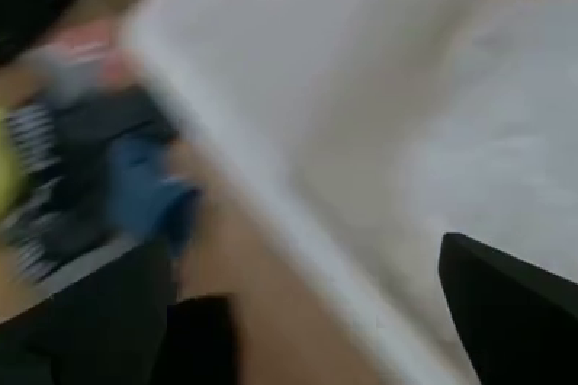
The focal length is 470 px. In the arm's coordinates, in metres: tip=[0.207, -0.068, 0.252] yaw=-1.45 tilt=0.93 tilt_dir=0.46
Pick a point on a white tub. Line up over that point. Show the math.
White tub: pixel (286, 50)
Spot straight below the gripper: (443, 365)
Error right in the image ~ -0.054 m
Error up in the image ~ 0.185 m
Image right, in the arm's axes = (cos(yaw), sin(yaw)) = (cos(-1.45), sin(-1.45)) = (0.121, -0.993)
Image up, in the arm's axes = (-sin(yaw), cos(yaw)) = (0.993, 0.121)
Move = error right * image right + error up * image up = -0.054 * (0.121, -0.993) + 0.185 * (0.993, 0.121) = (0.177, 0.076) m
New position = tip + move = (0.207, -0.068) + (0.177, 0.076) = (0.384, 0.008) m
Length of the move = sqrt(0.177**2 + 0.076**2) = 0.193 m
Lined up before moving (within 0.02 m)? 0.193 >= 0.02, so no
